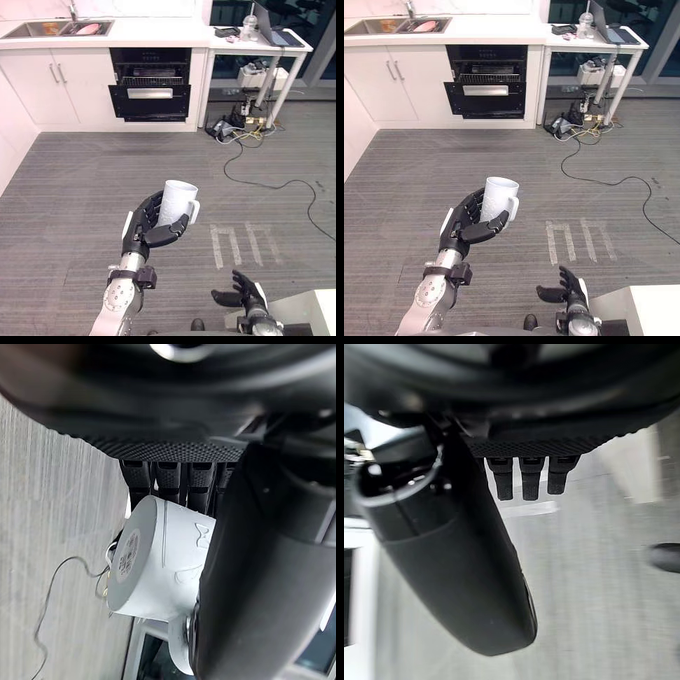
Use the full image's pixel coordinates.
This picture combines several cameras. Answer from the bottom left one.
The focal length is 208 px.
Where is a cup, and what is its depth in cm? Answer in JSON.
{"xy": [156, 562], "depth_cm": 9.9}
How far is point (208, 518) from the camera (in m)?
0.126
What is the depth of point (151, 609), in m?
0.105
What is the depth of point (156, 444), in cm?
8.8
